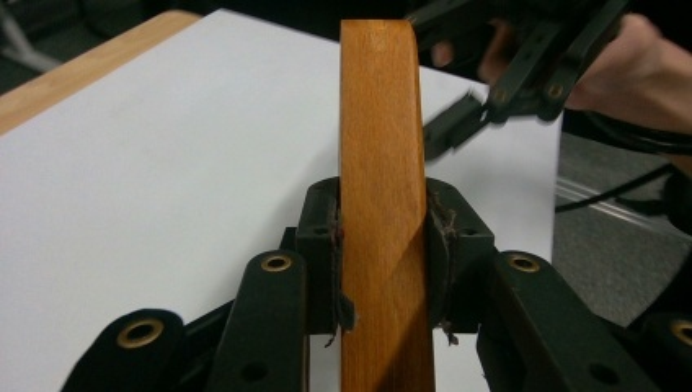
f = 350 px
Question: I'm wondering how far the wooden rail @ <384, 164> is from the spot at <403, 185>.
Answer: The spot at <403, 185> and the wooden rail @ <384, 164> sit about 0.8 centimetres from each other.

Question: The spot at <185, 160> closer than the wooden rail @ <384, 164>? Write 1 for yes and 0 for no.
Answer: 0

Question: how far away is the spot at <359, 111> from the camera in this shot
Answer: The distance from the camera to the spot at <359, 111> is 10.8 centimetres.

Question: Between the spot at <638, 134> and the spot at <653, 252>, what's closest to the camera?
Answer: From the camera's viewpoint, the closer of the spot at <638, 134> and the spot at <653, 252> is the spot at <638, 134>.

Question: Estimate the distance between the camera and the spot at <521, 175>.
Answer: The spot at <521, 175> has a depth from the camera of 35.2 centimetres.

